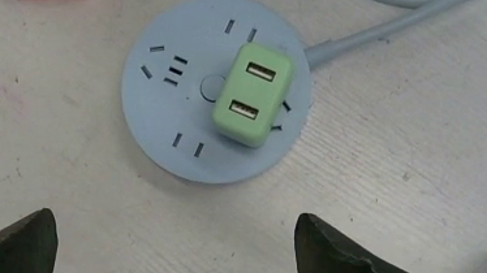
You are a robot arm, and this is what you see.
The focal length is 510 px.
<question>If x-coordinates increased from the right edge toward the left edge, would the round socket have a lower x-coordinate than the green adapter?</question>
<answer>no</answer>
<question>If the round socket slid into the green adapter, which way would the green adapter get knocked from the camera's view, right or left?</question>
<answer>right</answer>
